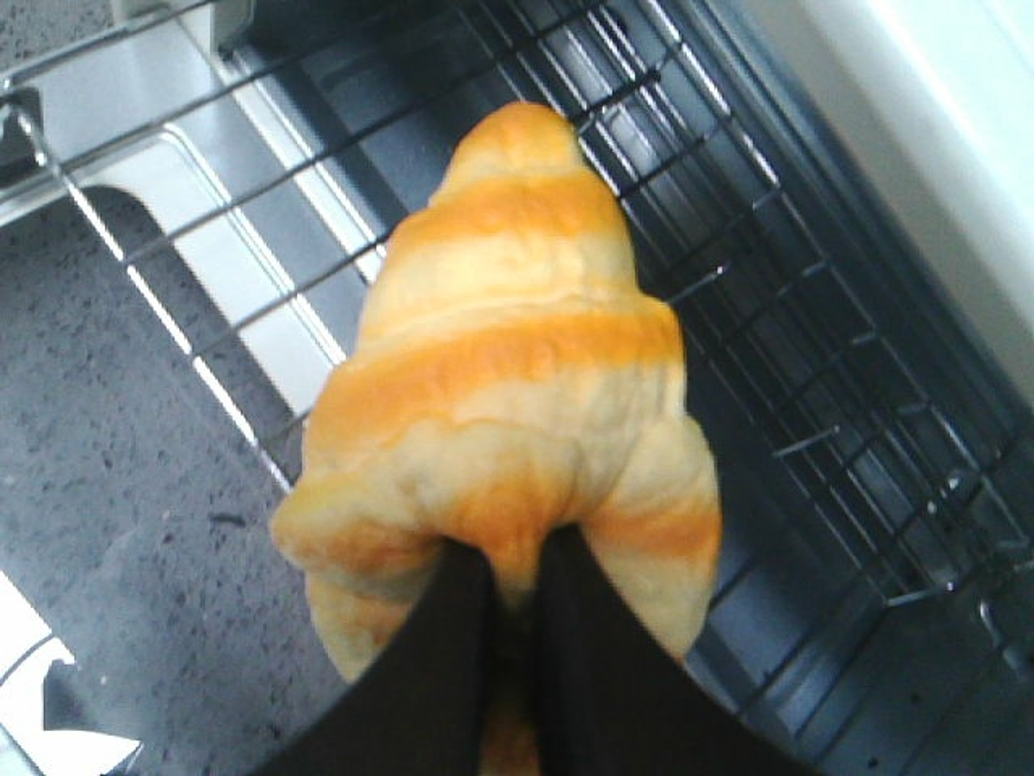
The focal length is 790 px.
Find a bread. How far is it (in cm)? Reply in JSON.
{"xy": [504, 404], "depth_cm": 10.7}
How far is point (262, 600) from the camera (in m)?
0.226
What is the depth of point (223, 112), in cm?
21.4
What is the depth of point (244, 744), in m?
0.215
